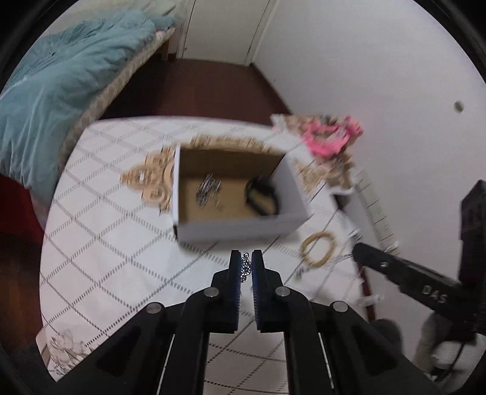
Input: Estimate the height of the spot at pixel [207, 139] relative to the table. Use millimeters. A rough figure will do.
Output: 0 millimetres
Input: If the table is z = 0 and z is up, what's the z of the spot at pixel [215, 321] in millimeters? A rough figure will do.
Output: 171 millimetres
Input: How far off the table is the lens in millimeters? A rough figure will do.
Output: 253 millimetres
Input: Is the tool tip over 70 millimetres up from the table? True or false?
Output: true
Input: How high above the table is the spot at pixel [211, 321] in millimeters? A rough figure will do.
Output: 171 millimetres
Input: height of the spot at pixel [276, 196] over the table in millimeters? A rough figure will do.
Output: 18 millimetres
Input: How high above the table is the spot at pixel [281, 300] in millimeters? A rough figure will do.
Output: 176 millimetres
